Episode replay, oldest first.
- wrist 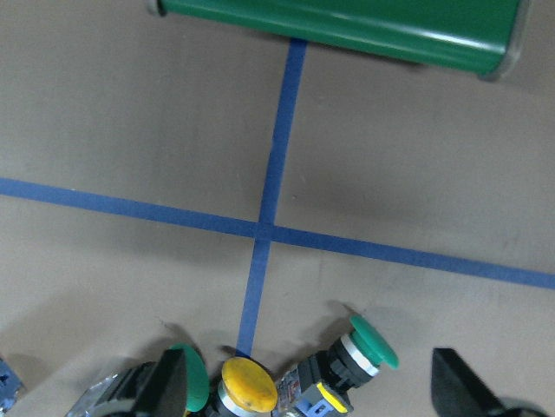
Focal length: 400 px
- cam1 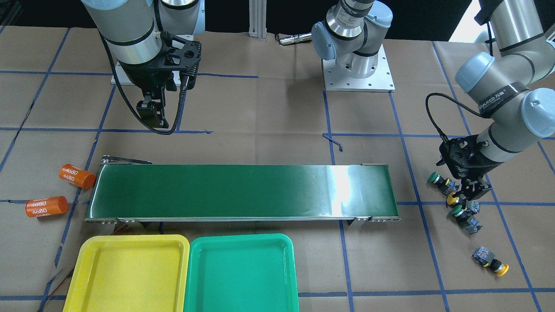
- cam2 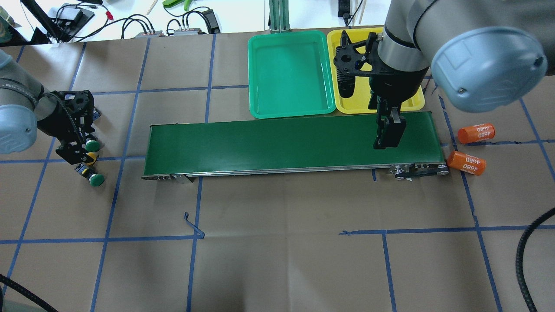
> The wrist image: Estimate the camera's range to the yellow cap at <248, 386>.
Relative to the camera, the yellow cap at <248, 386> sits at a depth of 23.3 cm.
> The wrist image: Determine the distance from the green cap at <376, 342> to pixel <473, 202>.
Measured point to point, the green cap at <376, 342> and pixel <473, 202> are 10.7 cm apart.
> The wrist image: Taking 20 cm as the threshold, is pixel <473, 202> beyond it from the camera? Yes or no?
yes
